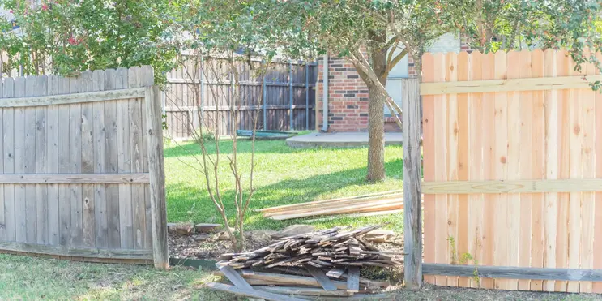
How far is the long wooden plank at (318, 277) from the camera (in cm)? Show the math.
Opposite edges: (309, 265), (332, 291)
Real size ~ 27.7 cm
Size in pixels = sqrt((332 - 309)**2 + (291 - 265)**2) = 35 px
Focal length ~ 710 px
Distance from the camera = focal length * real size / size in pixels = 710 * 27.7 / 35 = 561.9 cm
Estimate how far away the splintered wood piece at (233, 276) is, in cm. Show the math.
Opposite edges: (218, 267), (253, 288)
Real size ~ 32.6 cm
Size in pixels = sqrt((253 - 218)**2 + (288 - 267)**2) = 41 px
Distance from the camera = focal length * real size / size in pixels = 710 * 32.6 / 41 = 564.5 cm
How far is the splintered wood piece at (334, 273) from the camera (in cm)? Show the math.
Opposite edges: (325, 274), (344, 269)
Real size ~ 15.4 cm
Size in pixels = sqrt((344 - 325)**2 + (274 - 269)**2) = 20 px
Distance from the camera = focal length * real size / size in pixels = 710 * 15.4 / 20 = 546.7 cm
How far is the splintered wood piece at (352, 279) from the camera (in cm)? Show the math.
Opposite edges: (353, 267), (352, 292)
Real size ~ 19.8 cm
Size in pixels = sqrt((353 - 352)**2 + (292 - 267)**2) = 25 px
Distance from the camera = focal length * real size / size in pixels = 710 * 19.8 / 25 = 562.3 cm
